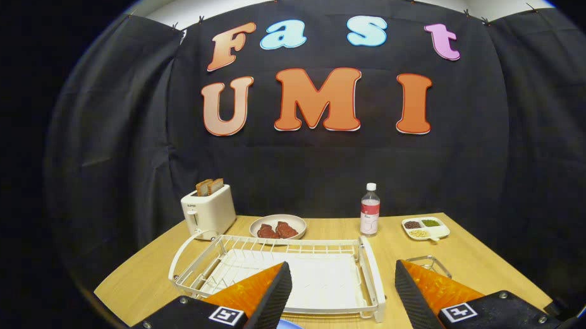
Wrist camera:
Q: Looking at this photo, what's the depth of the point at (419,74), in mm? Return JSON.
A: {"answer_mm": 686}
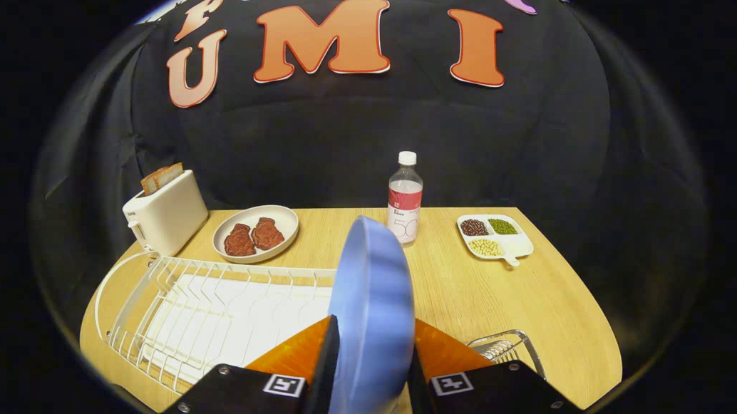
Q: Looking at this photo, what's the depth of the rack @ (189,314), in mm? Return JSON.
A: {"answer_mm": 253}
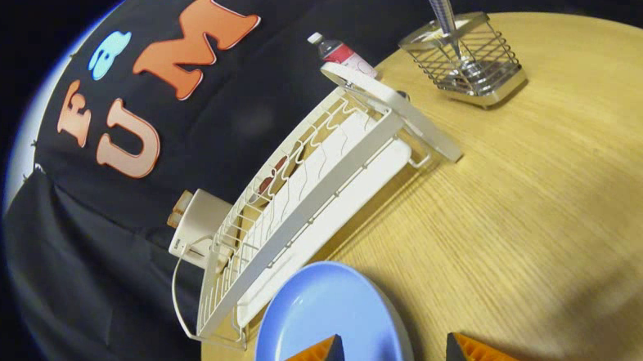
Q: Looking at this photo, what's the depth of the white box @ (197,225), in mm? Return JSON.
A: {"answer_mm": 570}
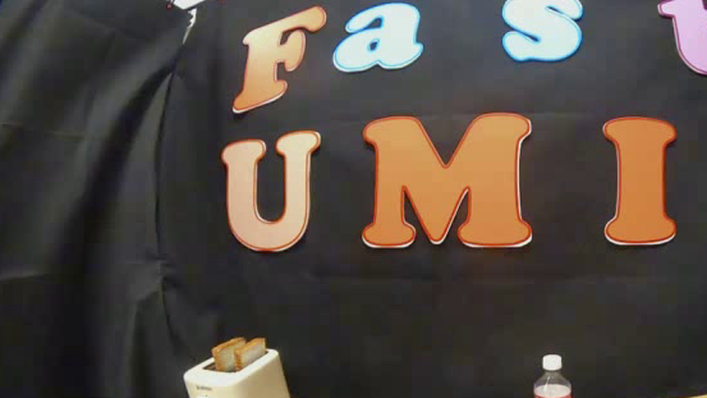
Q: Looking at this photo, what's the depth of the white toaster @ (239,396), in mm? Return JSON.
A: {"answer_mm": 605}
